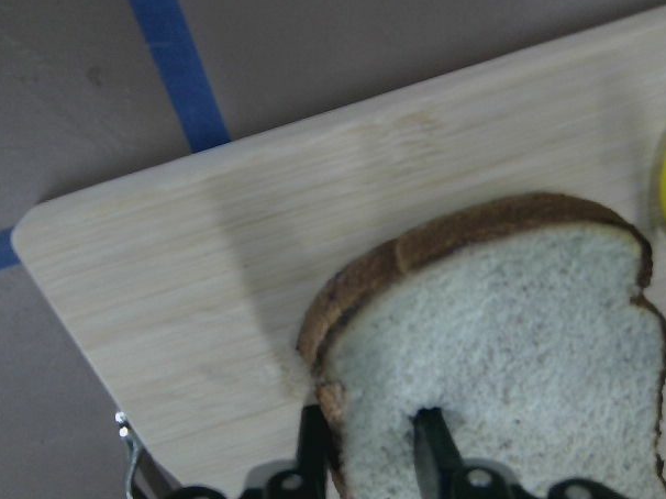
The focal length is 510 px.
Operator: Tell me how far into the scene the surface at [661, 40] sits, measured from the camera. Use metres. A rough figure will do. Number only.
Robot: 0.12
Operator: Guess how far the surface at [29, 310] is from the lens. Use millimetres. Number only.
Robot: 142
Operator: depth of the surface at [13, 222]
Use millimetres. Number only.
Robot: 130
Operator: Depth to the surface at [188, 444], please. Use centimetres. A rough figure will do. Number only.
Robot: 15
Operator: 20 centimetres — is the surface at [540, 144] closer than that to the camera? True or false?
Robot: true
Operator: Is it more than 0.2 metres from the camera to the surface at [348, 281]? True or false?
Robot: false
